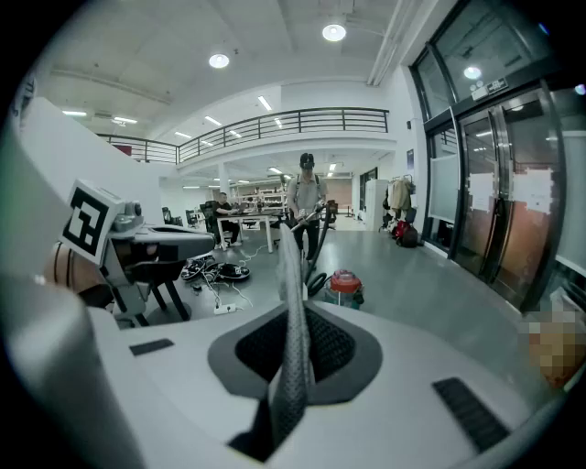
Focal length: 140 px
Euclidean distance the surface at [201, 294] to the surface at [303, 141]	4.22 meters.
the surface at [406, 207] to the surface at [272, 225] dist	2.95 meters.
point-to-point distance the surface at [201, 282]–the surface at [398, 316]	2.40 meters.
